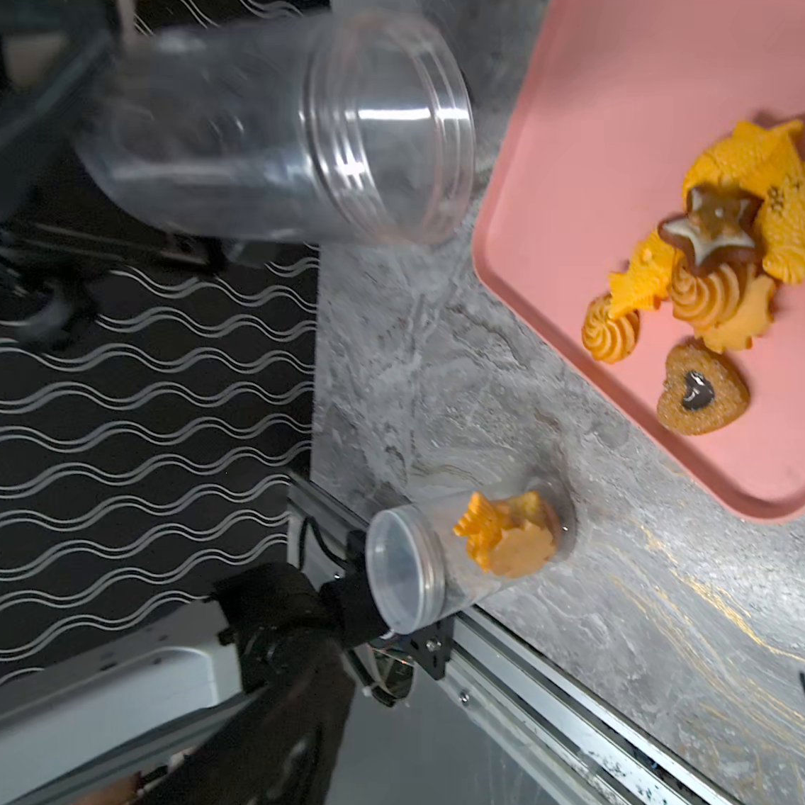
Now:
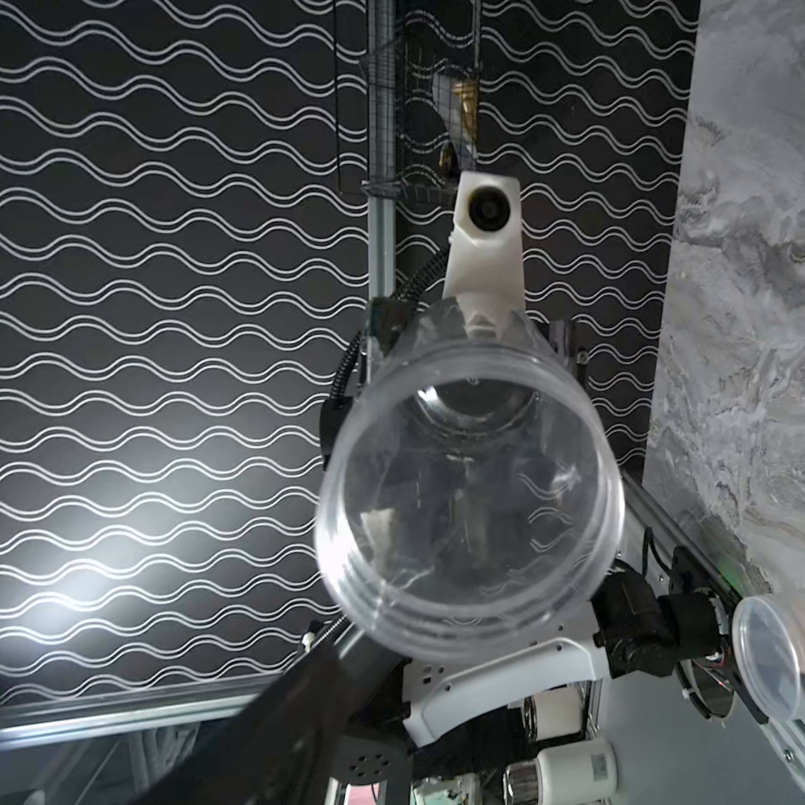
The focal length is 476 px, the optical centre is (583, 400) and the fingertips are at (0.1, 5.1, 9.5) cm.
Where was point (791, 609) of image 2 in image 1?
[424, 517]
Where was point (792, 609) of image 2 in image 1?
[425, 517]
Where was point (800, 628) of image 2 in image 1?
[432, 534]
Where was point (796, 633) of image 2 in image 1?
[428, 539]
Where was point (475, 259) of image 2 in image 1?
out of view
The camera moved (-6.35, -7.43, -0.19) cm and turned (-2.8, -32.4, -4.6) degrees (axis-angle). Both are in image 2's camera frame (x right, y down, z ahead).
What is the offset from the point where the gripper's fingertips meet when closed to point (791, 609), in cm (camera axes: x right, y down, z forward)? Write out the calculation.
In image 1: (424, 517)
Lens distortion: small
Corrected for the turn = (424, 517) rotated by (2.8, 32.4, 4.6) degrees = (693, 487)
Shift in y = 487 - 609 = -122 px
Pixels from centre = 487 - 400 = 87 px
Depth = (focal length * move down - pixels from centre * move ahead) / shift = (476 * (-7.43) - 87 * (-0.19)) / (-122) = (-3536.68 - (-16.53)) / (-122) = -3520.15 / (-122) = 28.9 cm
Right of the camera: about 12.7 cm
Down from the camera: about 11.9 cm
Offset = (right, down, depth) - fingertips = (12.7, 11.9, 28.9) - (0.1, 5.1, 9.5) = (12.6, 6.8, 19.4) cm
Between the fingers? no
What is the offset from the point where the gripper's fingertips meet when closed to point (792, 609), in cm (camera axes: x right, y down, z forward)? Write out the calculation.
In image 1: (425, 517)
Lens distortion: small
Corrected for the turn = (425, 517) rotated by (2.8, 32.4, 4.6) degrees = (694, 488)
Shift in y = 488 - 609 = -121 px
Pixels from centre = 488 - 400 = 88 px
Depth = (focal length * move down - pixels from centre * move ahead) / shift = (476 * (-7.43) - 88 * (-0.19)) / (-121) = (-3536.68 - (-16.72)) / (-121) = -3519.96 / (-121) = 29.1 cm
Right of the camera: about 12.8 cm
Down from the camera: about 12.0 cm
Offset = (right, down, depth) - fingertips = (12.8, 12.0, 29.1) - (0.1, 5.1, 9.5) = (12.7, 6.9, 19.6) cm
Between the fingers? no
